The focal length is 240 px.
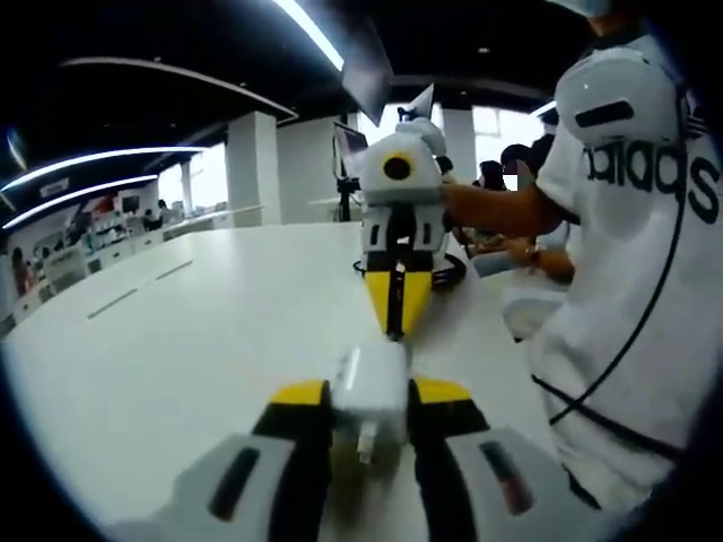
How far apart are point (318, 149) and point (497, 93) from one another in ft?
12.593

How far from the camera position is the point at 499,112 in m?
3.531

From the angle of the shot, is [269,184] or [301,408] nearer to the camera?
[301,408]

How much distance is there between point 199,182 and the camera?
454.8cm

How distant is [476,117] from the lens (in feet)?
12.207

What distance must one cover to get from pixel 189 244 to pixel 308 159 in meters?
4.579

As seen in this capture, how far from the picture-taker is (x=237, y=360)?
158mm

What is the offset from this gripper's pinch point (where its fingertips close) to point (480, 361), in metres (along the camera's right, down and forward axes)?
(0.085, 0.015, 0.023)

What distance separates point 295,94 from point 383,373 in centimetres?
471.6

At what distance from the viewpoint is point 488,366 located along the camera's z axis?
0.463 ft

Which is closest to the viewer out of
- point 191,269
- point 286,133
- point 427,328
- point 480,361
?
point 480,361

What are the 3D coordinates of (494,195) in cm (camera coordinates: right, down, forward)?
(18.3, -10.6, 29.2)

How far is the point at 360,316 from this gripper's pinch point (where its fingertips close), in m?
0.097

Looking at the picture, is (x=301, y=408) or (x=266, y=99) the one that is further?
(x=266, y=99)

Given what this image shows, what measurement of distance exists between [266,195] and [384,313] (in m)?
4.493

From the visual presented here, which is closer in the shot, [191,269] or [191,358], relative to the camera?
[191,358]

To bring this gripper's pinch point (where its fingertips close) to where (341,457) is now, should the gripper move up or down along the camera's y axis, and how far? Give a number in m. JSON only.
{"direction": "down", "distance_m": 0.041}

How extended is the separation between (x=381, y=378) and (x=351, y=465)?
49 mm

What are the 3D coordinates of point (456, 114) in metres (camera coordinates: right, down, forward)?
(1.840, -3.144, 3.796)

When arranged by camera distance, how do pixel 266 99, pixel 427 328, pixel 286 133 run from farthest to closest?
pixel 286 133 > pixel 266 99 > pixel 427 328

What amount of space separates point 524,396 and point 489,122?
5321mm

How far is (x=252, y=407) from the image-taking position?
0.384ft

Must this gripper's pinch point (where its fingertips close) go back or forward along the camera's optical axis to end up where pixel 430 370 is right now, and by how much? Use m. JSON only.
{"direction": "forward", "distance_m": 0.022}

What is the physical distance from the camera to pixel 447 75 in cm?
267.0

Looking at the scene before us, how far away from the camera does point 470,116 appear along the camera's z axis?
374.1 cm

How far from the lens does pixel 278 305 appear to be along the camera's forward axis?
24.9 centimetres

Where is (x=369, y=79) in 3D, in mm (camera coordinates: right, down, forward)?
(17, -785, 747)
